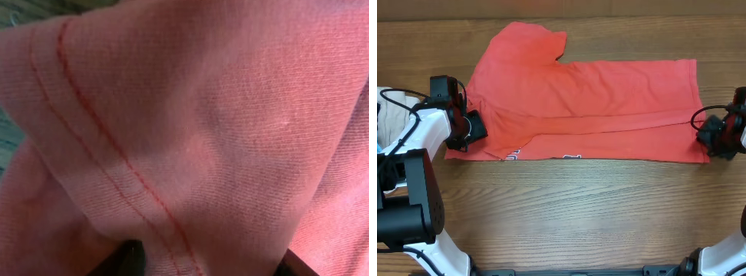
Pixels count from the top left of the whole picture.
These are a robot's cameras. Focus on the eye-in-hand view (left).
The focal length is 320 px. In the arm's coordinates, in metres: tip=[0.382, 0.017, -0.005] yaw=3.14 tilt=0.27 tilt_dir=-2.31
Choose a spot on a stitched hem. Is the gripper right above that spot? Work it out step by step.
Stitched hem: at (128, 173)
Where the gripper would land: (204, 257)
Error right in the picture ≈ -0.021 m
Error up in the picture ≈ 0.028 m
Picture right, in the arm's axes = (cos(yaw), sin(yaw)) = (cos(3.14), sin(3.14)) = (-1.000, 0.002)
Picture up, in the arm's axes = (-sin(yaw), cos(yaw)) = (-0.002, -1.000)
Move = error right · picture right + error up · picture up = -0.021 · (-1.000, 0.002) + 0.028 · (-0.002, -1.000) = (0.021, -0.028) m
New position = tip + move = (0.382, 0.017) + (0.021, -0.028) = (0.403, -0.011) m
Length of the move = √(0.021² + (-0.028)²) = 0.035 m
Lined up (within 0.02 m)? 0.035 ≥ 0.02, so no
